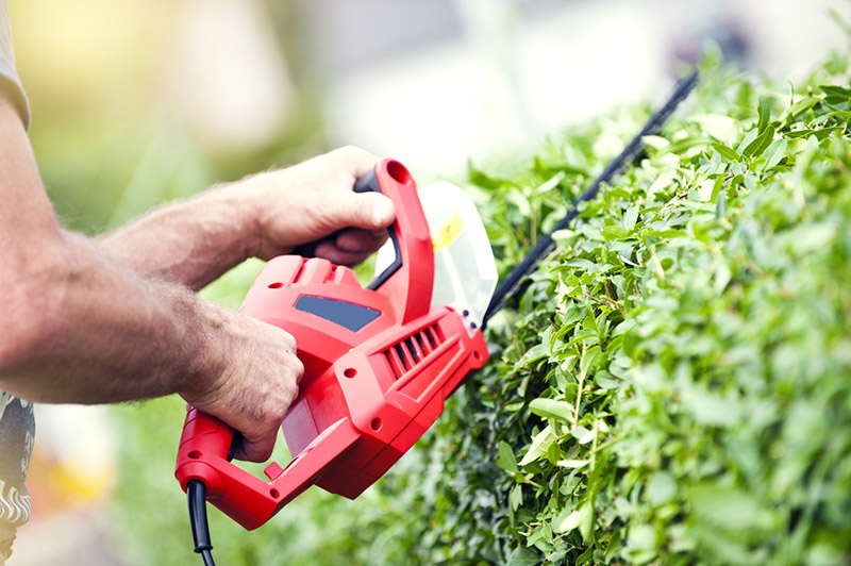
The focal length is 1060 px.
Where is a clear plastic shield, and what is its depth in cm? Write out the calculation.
Position in the image: (455, 252)
Endpoints: (436, 183), (477, 328)
Size in the image = √((477 − 436)² + (328 − 183)²) = 151 px
True size ≈ 12.0 cm
Distance = focal length × true size ÷ size in the image = 1060 × 12.0 ÷ 151 = 84.2 cm
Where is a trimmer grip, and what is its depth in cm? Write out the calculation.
Position in the image: (405, 240)
Endpoints: (390, 160), (416, 317)
Size in the image = √((416 − 390)² + (317 − 160)²) = 159 px
True size ≈ 12.3 cm
Distance = focal length × true size ÷ size in the image = 1060 × 12.3 ÷ 159 = 82.0 cm
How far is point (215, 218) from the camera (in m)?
0.912
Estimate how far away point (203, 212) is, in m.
0.918
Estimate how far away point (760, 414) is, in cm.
54.0
